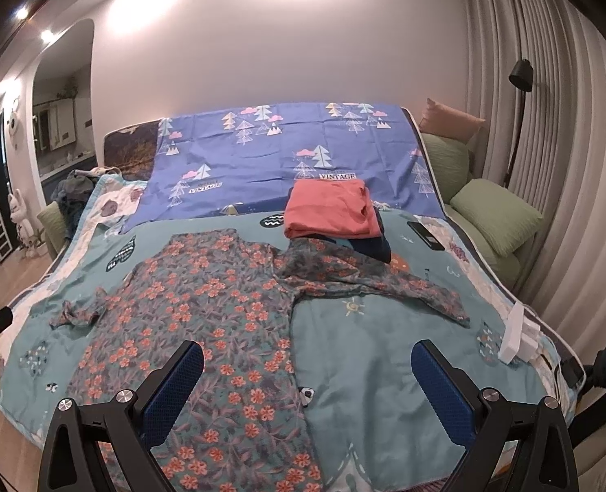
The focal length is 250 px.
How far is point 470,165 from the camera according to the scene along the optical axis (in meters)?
1.317

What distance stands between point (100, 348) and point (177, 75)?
5.260 feet

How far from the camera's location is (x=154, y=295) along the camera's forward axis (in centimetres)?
42.8

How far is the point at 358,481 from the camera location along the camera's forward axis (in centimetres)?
17.5

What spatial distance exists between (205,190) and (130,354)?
86.0 cm

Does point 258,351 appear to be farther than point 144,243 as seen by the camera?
No

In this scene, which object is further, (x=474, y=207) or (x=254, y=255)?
(x=474, y=207)

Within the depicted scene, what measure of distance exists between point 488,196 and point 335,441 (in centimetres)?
128.1

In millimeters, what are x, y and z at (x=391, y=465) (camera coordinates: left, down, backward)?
(-98, 242, -187)

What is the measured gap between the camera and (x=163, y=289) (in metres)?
0.444

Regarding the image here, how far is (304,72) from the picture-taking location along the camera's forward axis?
1.245 m

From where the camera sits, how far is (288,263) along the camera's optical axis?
47.9cm

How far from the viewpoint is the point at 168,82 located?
119.3 cm

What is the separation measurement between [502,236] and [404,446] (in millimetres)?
987

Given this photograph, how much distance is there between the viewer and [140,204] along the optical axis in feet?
3.456

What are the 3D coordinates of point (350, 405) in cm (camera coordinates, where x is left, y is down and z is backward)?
(-5.8, 19.3, -25.7)

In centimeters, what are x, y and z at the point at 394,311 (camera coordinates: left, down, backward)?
(-15.6, 11.0, -40.3)

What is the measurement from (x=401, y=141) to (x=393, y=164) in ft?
0.620

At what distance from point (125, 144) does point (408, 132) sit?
1649 mm

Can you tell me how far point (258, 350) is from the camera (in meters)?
0.327

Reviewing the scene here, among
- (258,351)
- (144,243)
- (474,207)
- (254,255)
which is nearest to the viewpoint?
(258,351)

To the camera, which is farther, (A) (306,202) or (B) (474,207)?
(B) (474,207)

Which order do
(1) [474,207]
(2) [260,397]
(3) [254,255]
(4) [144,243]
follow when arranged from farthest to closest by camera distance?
(1) [474,207]
(4) [144,243]
(3) [254,255]
(2) [260,397]
